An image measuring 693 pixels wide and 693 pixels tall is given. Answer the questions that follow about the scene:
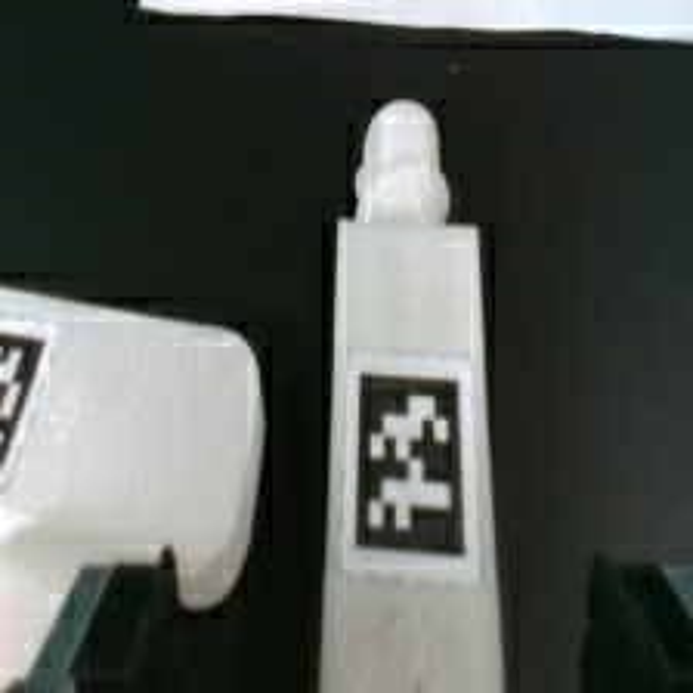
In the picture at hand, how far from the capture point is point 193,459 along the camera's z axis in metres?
0.10

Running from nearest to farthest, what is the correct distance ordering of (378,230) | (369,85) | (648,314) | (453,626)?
1. (453,626)
2. (378,230)
3. (648,314)
4. (369,85)

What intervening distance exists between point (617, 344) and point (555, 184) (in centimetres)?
3.3

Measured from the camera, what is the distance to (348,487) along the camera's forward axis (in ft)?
0.30

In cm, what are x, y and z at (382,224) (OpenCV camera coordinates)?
(0.7, -1.4, 10.7)

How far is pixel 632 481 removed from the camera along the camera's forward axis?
0.12m

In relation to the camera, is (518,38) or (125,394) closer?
(125,394)

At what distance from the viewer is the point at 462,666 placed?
8.2 centimetres

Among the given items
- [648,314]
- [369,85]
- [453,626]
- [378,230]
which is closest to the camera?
[453,626]

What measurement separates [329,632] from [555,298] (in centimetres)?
8.7

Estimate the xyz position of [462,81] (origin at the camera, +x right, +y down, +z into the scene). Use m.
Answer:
(0.036, -0.047, 0.158)

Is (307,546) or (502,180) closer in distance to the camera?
(307,546)

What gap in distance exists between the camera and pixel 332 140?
152 mm

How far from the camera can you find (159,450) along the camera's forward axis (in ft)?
0.34

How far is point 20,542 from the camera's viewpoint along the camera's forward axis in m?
0.10

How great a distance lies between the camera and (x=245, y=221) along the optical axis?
144 millimetres

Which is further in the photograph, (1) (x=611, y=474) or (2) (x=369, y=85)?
(2) (x=369, y=85)

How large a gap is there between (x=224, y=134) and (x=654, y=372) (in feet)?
0.42

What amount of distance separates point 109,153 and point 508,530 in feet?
0.43

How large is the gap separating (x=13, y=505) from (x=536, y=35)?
0.16m

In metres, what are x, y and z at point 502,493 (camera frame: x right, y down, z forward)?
(0.037, 0.021, 0.121)

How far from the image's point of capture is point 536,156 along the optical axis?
0.15 m

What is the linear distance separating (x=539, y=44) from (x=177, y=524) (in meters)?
0.14
